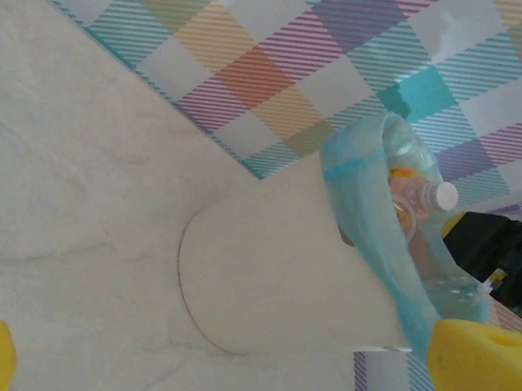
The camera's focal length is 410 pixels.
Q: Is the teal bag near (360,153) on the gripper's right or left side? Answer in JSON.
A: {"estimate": "right"}
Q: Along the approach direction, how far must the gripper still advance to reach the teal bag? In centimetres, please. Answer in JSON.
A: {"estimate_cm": 29.6}
